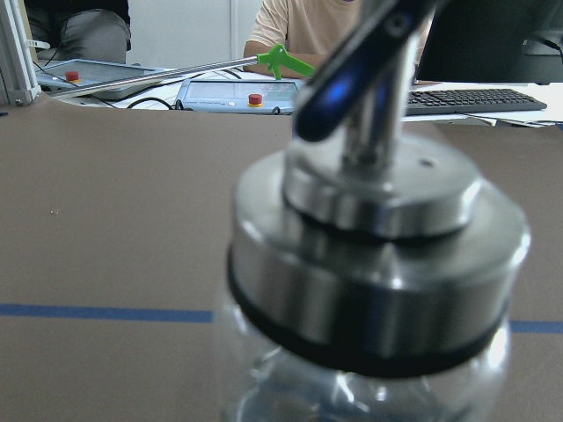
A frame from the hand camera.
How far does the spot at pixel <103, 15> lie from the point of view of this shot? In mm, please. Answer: 1417 mm
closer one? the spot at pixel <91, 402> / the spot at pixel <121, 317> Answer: the spot at pixel <91, 402>
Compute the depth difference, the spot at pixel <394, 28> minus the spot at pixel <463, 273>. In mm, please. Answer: -59 mm
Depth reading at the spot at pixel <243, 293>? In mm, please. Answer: 166 mm
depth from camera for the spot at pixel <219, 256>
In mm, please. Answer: 317 mm
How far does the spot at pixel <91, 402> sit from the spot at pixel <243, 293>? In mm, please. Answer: 114 mm
